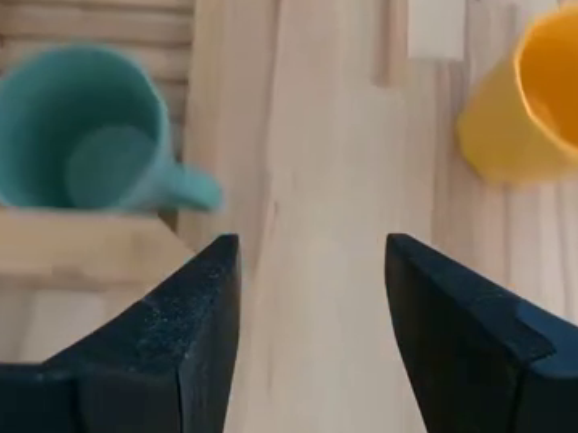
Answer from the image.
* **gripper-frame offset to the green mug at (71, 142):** Left 13.2 centimetres, down 4.4 centimetres, forward 20.9 centimetres
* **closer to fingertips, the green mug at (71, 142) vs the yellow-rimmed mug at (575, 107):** The green mug
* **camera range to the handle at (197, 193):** 25.2 centimetres
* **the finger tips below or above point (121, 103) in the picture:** Below
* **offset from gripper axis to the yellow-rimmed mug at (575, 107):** Right 18.6 centimetres, down 2.7 centimetres
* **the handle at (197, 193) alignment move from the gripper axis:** Left 4.5 centimetres, down 4.6 centimetres
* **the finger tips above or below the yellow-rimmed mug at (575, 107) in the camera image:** Below
